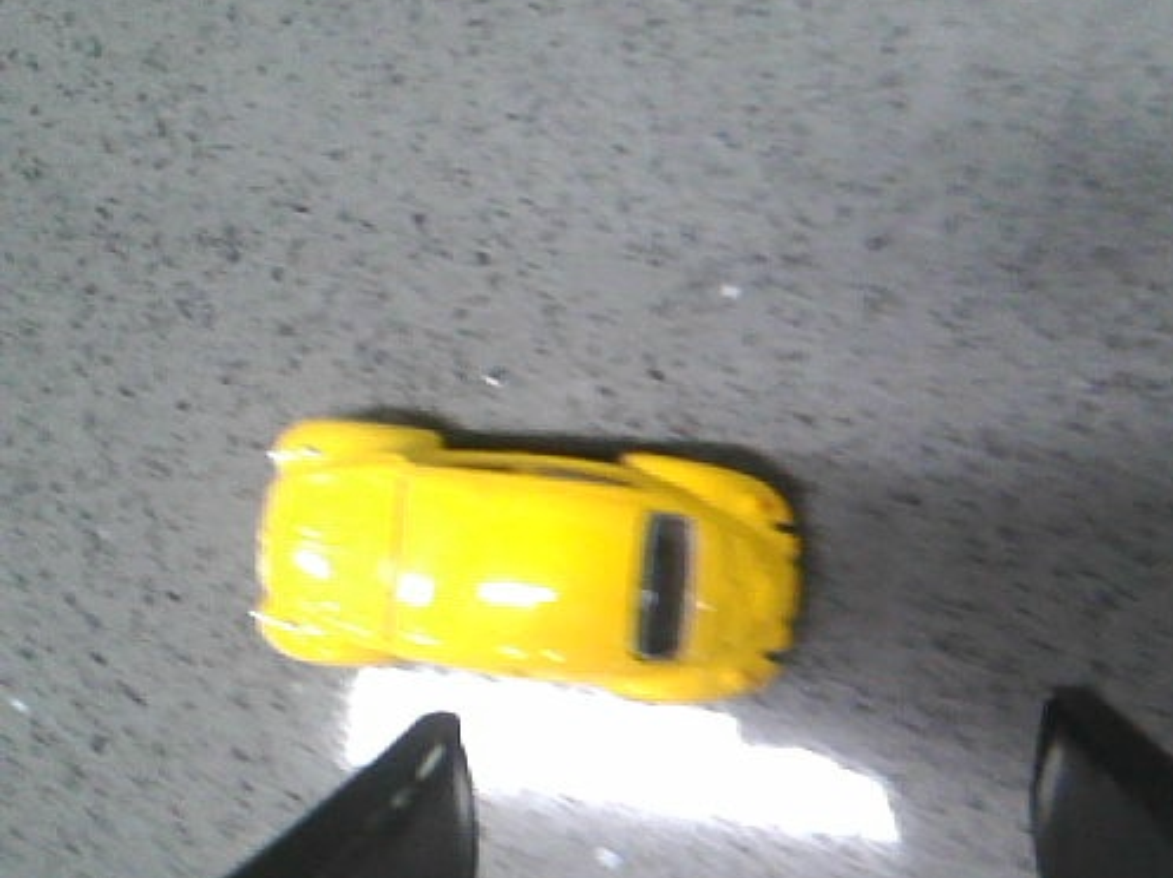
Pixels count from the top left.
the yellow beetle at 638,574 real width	1.6 inches.
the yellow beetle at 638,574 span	4.1 inches.
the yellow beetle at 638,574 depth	8.2 inches.
